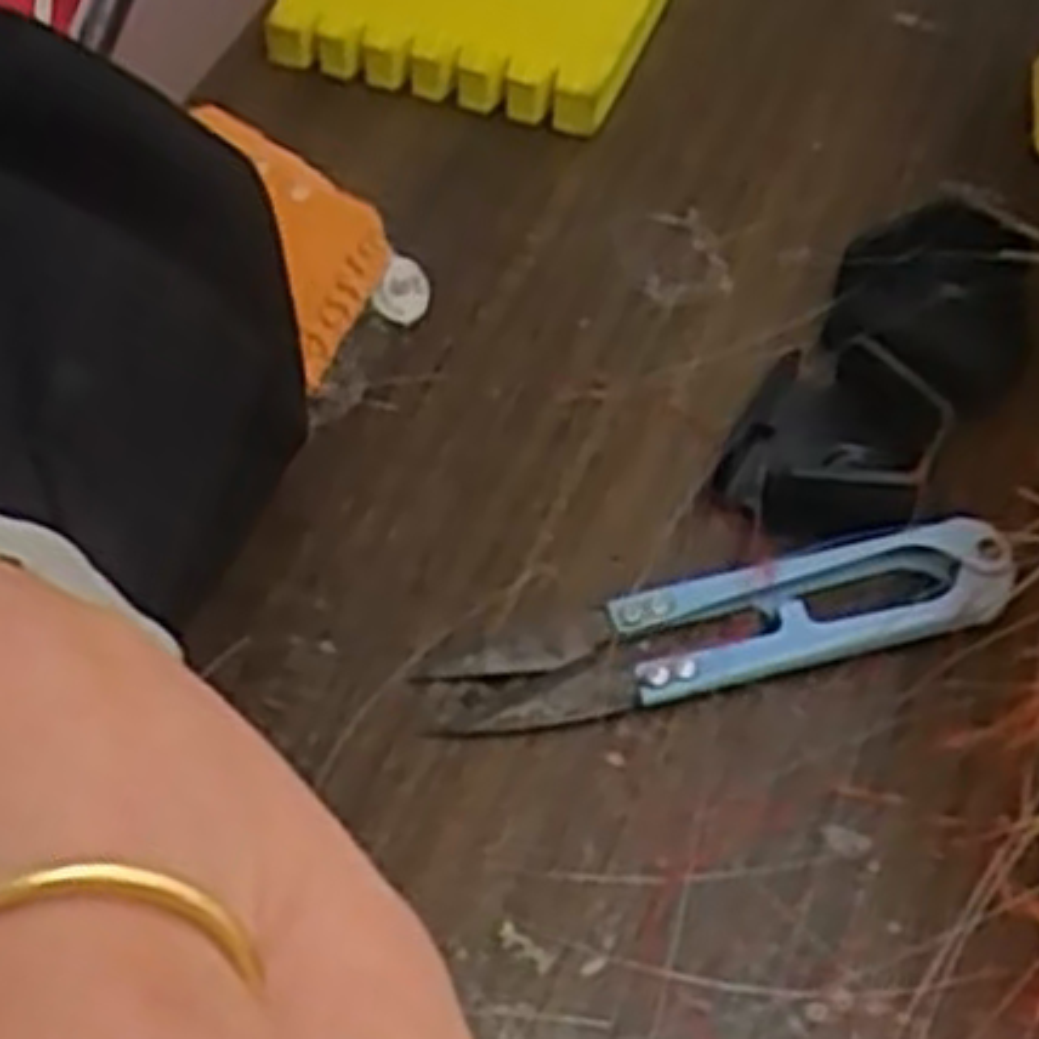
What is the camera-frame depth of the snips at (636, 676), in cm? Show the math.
Edge pixels: (437, 719), (1015, 573)
Physical size across the view ≈ 10.2 cm
Size in the image = √((1015 - 437)² + (719 - 573)²) = 596 px
Focal length ≈ 1640 px
Depth = focal length · physical size / size in the image = 1640 · 10.2 / 596 = 28.1 cm
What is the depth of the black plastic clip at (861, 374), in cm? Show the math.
Edge pixels: (996, 213), (787, 539)
Physical size across the view ≈ 7.3 cm
Size in the image = √((996 - 787)² + (539 - 213)²) = 387 px
Depth = focal length · physical size / size in the image = 1640 · 7.3 / 387 = 30.9 cm
